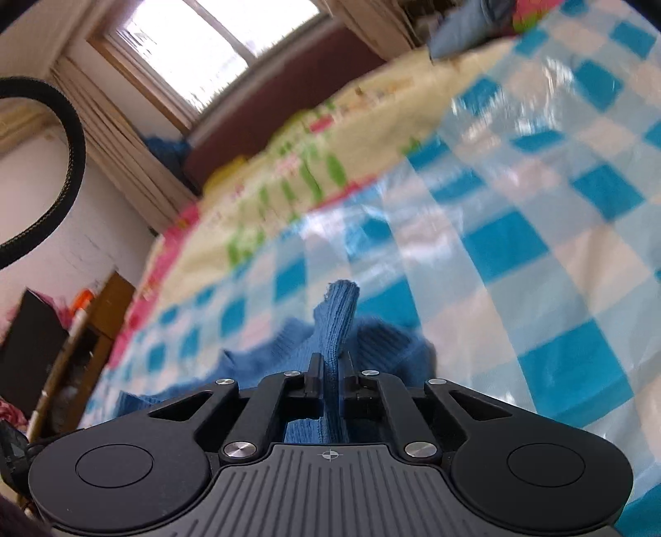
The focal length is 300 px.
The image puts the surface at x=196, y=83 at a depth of 1.83 m.
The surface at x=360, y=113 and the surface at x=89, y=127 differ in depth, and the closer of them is the surface at x=360, y=113.
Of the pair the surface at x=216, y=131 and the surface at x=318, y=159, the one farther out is the surface at x=216, y=131.
